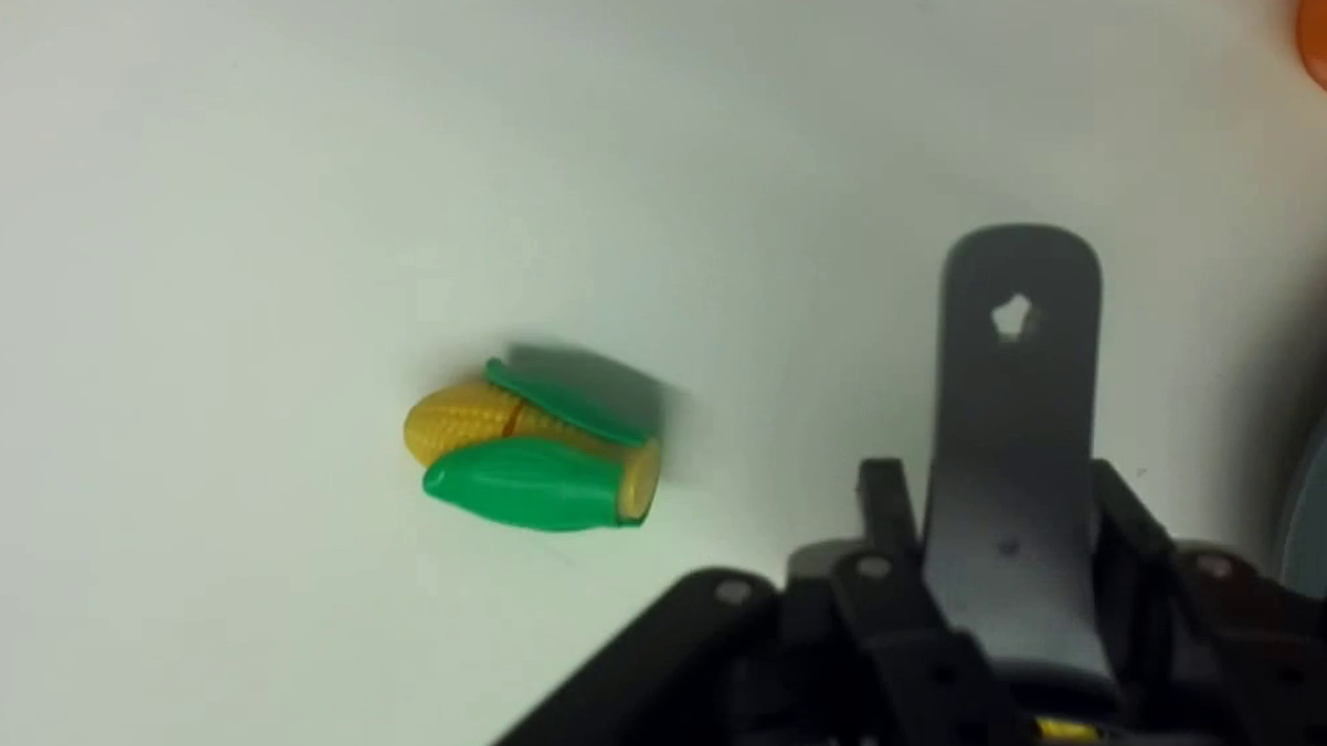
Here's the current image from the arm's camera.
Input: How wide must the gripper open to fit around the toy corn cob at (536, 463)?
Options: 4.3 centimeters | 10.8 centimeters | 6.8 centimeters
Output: 4.3 centimeters
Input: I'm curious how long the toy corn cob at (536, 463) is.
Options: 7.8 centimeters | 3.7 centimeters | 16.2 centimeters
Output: 7.8 centimeters
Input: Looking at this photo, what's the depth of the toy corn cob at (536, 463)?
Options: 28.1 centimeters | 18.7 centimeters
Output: 28.1 centimeters
